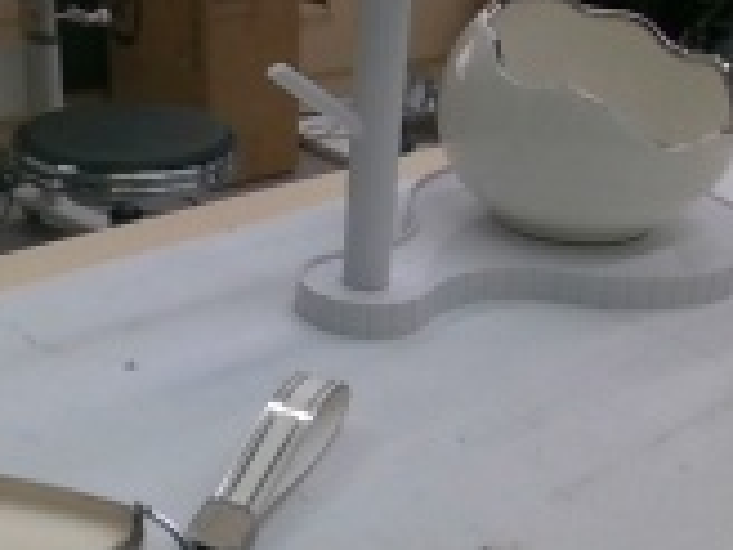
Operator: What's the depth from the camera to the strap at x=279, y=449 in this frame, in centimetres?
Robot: about 30.1 cm
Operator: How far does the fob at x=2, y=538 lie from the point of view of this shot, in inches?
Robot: about 9.8 in
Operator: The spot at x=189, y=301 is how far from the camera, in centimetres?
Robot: about 42.1 cm
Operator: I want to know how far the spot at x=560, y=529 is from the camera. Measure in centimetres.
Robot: about 30.1 cm
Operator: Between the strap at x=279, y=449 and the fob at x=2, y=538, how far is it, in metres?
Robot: about 0.089 m
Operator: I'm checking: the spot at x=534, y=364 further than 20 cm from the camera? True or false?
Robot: true
